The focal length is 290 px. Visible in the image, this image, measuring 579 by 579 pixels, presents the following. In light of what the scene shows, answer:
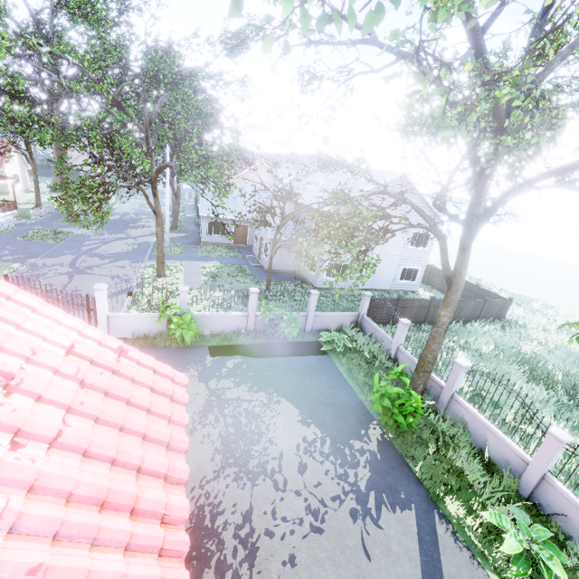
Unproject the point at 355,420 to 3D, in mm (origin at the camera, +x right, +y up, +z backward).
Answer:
(2475, -4865, -10773)

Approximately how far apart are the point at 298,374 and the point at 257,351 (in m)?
2.37

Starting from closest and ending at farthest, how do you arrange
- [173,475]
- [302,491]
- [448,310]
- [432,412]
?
[173,475], [302,491], [448,310], [432,412]

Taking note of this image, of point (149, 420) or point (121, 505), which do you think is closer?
point (121, 505)

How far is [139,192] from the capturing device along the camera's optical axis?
6469 cm

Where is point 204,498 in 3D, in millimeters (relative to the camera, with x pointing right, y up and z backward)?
(-2177, -5366, -7449)

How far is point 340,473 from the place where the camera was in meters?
8.66

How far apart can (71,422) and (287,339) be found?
11.1 meters

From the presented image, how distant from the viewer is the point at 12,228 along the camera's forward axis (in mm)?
25406

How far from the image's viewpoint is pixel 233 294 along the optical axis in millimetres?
18641

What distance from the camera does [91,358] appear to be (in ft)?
16.3

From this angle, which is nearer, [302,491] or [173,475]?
[173,475]

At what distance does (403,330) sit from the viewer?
13742mm

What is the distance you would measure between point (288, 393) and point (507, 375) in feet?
36.8

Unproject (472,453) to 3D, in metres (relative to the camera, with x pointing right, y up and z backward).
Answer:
(6.22, -5.58, -9.84)

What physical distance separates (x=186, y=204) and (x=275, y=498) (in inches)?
2276

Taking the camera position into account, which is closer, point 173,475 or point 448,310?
point 173,475

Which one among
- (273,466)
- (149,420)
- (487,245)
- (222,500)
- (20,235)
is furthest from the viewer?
(487,245)

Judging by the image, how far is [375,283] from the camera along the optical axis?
78.7 ft

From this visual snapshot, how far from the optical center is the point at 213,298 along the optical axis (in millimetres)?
18000

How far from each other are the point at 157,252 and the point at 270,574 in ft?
59.7

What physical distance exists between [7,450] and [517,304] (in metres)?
34.3

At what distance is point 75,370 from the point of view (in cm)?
450
